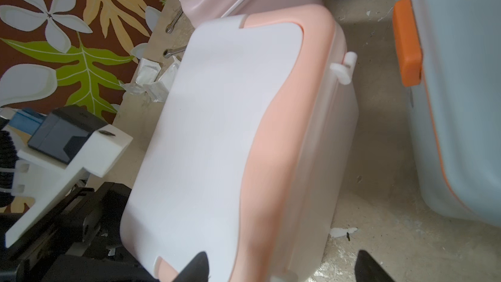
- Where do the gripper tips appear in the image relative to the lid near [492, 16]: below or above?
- Below
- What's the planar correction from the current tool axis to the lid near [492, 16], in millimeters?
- Right 94 millimeters; up 96 millimeters
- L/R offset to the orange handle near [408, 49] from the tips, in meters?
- Right 0.076 meters
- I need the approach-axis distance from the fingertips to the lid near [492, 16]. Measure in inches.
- Around 1.7 inches
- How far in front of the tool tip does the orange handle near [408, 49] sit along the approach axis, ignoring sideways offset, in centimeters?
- Around 7.0 centimeters
